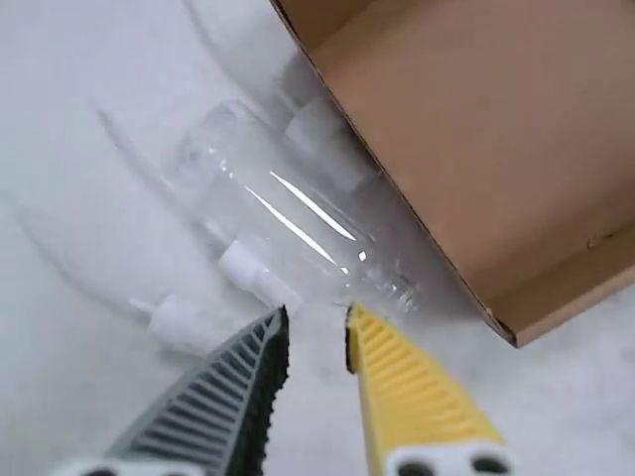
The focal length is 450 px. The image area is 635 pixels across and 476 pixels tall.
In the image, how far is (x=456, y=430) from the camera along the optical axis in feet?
0.276

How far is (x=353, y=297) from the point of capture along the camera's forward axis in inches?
8.13

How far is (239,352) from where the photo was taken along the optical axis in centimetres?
11.0

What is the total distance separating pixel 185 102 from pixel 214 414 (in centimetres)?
17.6

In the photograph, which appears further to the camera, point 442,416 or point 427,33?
point 427,33

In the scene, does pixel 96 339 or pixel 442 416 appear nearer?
pixel 442 416

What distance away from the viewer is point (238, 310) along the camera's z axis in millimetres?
213

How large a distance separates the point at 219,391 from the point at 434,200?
138 mm

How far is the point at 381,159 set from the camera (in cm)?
20.5

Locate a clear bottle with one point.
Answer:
(299, 212)

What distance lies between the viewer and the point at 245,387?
0.097 m

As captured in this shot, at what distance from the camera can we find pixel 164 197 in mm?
224

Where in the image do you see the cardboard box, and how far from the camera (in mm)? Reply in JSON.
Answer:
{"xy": [476, 149], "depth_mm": 198}

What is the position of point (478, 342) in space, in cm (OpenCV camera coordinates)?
(7.0, 4.5, 19.7)

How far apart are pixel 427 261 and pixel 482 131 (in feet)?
0.204

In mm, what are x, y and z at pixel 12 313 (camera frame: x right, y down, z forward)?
(-161, 39, 236)

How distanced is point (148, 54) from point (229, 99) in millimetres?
51

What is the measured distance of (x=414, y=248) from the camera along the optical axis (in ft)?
0.665

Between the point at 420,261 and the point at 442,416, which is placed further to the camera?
the point at 420,261
